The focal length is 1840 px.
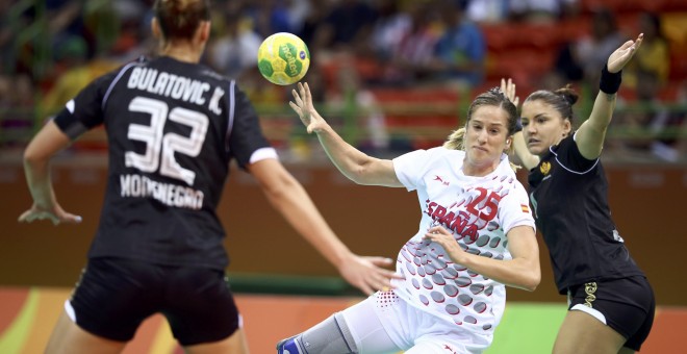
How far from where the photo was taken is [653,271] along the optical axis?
72.3 feet

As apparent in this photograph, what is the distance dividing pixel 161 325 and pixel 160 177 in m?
8.41

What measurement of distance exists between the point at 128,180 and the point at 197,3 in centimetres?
88

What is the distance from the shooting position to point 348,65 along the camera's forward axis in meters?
26.7

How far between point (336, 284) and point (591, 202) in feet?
43.0

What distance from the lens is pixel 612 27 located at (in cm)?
2397

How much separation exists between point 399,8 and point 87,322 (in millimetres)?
21077

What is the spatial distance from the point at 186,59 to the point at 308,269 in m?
16.2

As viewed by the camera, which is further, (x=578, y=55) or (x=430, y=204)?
(x=578, y=55)

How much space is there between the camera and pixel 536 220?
11523mm

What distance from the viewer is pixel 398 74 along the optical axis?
26.1 m

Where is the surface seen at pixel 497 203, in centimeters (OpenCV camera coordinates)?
(84, 14, 1005)

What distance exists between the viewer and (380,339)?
10539 millimetres

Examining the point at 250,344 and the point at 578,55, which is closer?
the point at 250,344

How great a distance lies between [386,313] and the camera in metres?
10.6

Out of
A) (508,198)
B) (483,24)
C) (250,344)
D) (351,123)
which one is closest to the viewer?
(508,198)

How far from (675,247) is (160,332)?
8.01 meters

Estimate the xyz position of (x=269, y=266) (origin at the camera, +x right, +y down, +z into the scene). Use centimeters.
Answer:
(-100, 120, 2480)

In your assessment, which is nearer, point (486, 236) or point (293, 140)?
point (486, 236)

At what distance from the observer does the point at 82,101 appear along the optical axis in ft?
27.7

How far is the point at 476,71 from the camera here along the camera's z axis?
2498 centimetres

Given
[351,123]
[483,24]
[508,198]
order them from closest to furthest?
[508,198]
[351,123]
[483,24]

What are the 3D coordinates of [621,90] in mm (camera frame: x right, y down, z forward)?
(3589, -1120, 23766)
